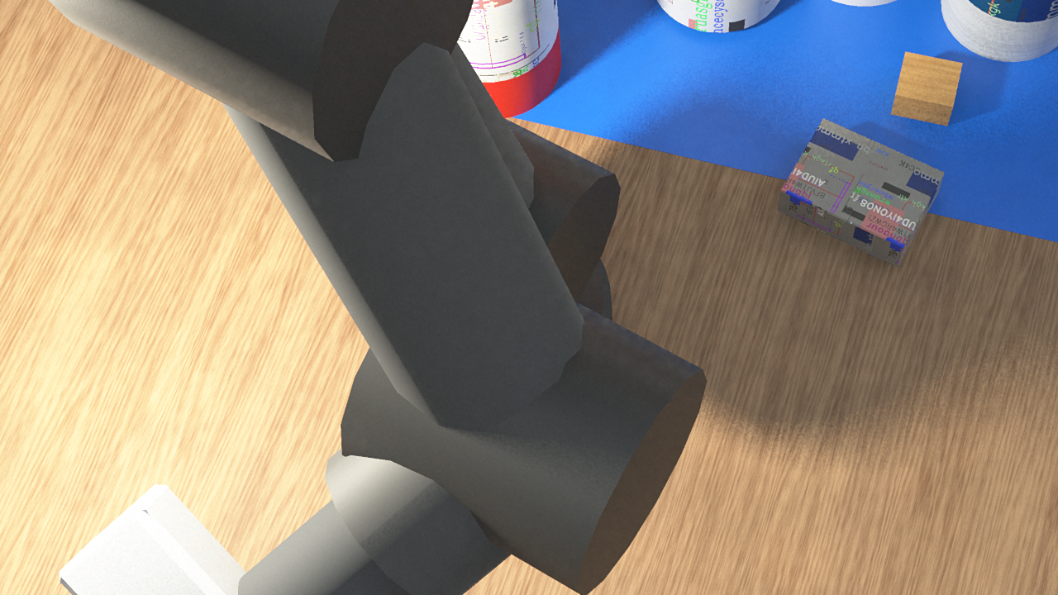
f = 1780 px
does the box at (860, 192) exceed 200 centimeters in distance from the camera Answer: No
If I'm looking through this camera, how far away is the block at (926, 88) in centimeters? Round it. Tell me briefly. Answer: It's 99 centimeters away.
In three-dimensional space, how far apart are the box at (860, 192) and the block at (926, 88) in centimeters? Round it. Tell me briefly. Answer: Straight line: 8 centimeters.
distance camera point (593, 27)
I need it in centimeters. Round it. Tell me briefly. Answer: 105 centimeters, roughly.
Checking: how far is point (636, 519) from my camera right now in centimeters? Round it. Tell me briefly. Answer: About 68 centimeters from the camera.
Camera-to-point (922, 87) range in centimeters? Round it. Tell me briefly. Answer: It's about 99 centimeters away.
At what distance from the camera does point (494, 74) appear in centimeters? Round it. Tell me briefly. Answer: It's roughly 98 centimeters from the lens.
how far apart point (494, 74) and point (298, 494)
I need it in centimeters. Round it. Tell me briefly. Answer: That's roughly 25 centimeters.
